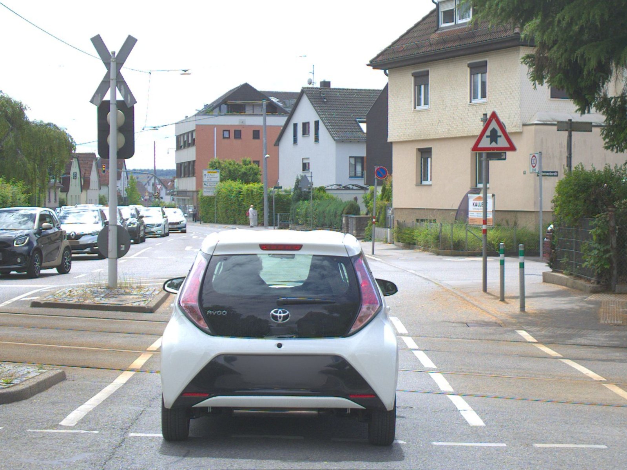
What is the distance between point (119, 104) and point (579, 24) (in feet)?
25.7

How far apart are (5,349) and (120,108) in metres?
8.42

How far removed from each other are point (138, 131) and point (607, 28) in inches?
319

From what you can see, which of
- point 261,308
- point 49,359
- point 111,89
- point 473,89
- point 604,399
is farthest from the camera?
point 473,89

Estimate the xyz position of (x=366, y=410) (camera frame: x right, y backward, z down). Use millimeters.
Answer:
(336, -8535, 1110)

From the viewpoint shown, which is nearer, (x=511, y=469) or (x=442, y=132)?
(x=511, y=469)

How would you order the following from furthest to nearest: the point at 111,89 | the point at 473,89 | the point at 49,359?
the point at 473,89
the point at 111,89
the point at 49,359

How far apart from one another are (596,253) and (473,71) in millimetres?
24469

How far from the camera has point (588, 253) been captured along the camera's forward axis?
24153mm

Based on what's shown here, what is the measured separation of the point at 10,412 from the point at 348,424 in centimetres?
298

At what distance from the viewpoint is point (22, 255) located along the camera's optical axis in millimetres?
28650

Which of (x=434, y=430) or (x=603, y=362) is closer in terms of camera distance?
(x=434, y=430)

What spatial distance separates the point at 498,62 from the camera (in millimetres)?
45223

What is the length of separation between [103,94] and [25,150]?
43216mm

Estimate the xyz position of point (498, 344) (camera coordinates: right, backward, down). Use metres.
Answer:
(2.31, -16.78, 1.35)

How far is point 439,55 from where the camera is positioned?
158ft

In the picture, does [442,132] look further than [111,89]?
Yes

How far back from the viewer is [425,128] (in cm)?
5005

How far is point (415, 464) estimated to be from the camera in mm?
8696

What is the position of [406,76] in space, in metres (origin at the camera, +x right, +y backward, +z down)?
(3.56, -51.28, -5.99)

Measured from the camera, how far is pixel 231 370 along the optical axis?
8.45 meters

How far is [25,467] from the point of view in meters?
8.18

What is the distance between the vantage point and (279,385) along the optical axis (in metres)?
8.50
